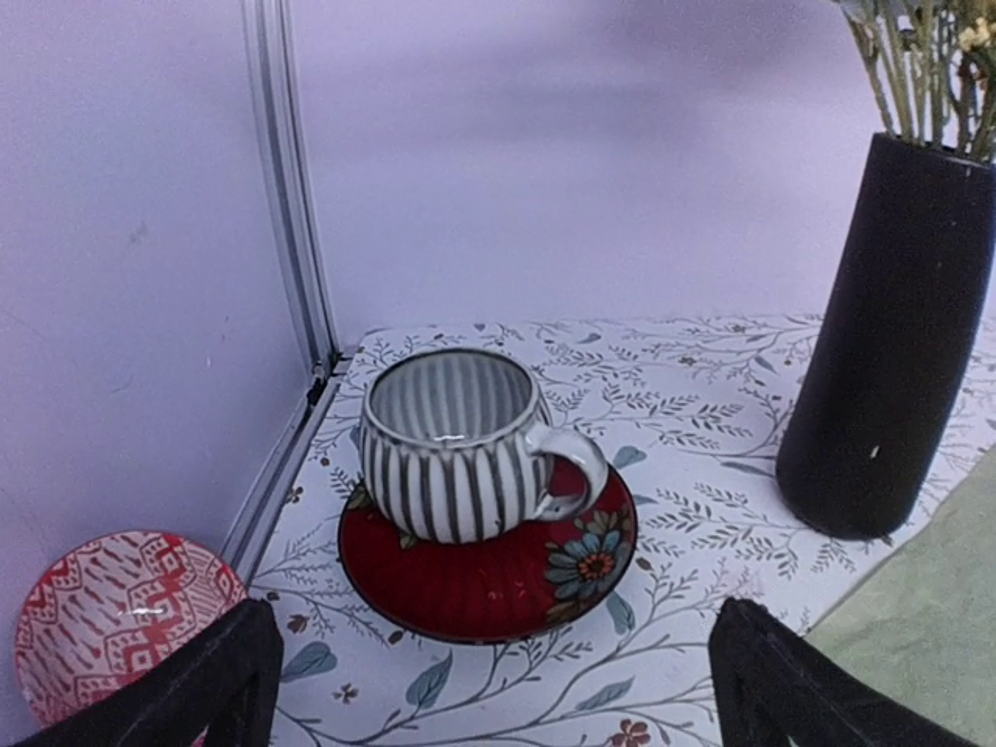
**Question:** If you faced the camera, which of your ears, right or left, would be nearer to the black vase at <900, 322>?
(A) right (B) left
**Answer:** (B) left

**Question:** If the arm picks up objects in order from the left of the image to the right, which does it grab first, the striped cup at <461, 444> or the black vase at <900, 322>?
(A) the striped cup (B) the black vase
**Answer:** (A) the striped cup

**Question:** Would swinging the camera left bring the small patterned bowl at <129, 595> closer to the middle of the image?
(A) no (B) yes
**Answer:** (B) yes

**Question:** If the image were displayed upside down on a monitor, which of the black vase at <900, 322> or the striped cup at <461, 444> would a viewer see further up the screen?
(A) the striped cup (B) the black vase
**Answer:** (A) the striped cup

